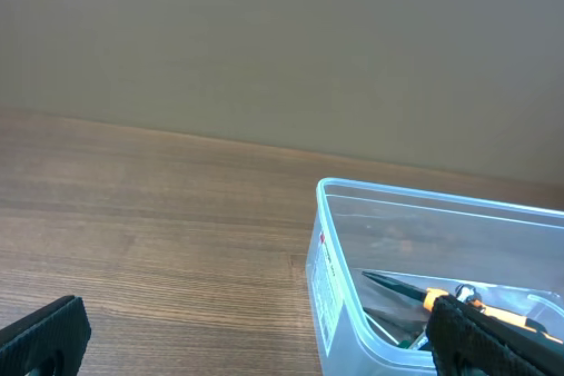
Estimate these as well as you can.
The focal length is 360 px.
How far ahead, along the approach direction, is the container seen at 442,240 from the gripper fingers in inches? 9.1 inches.
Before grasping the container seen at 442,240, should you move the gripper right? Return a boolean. True
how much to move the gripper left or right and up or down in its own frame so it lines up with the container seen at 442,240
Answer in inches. 7.2 inches right and 5.4 inches down.
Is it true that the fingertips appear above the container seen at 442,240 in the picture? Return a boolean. False.
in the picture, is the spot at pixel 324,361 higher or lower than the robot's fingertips Lower.
